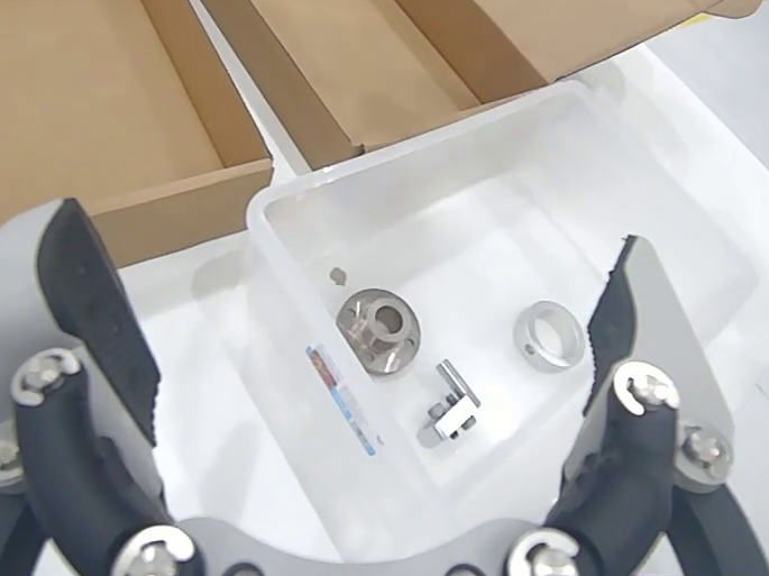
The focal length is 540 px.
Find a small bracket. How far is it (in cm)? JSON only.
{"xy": [448, 407], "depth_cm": 33.7}
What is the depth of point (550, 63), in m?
0.458
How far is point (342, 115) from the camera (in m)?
0.451
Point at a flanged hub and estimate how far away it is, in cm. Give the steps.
Position in the image: (378, 328)
Edges: (358, 292), (406, 367)
Apparent span = √((406 - 358)² + (367 - 292)²) = 89 px
Actual span ≈ 5.7 cm
Distance = focal length · actual span / apparent span = 540 · 5.7 / 89 = 34.6 cm
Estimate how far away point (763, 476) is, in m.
0.977
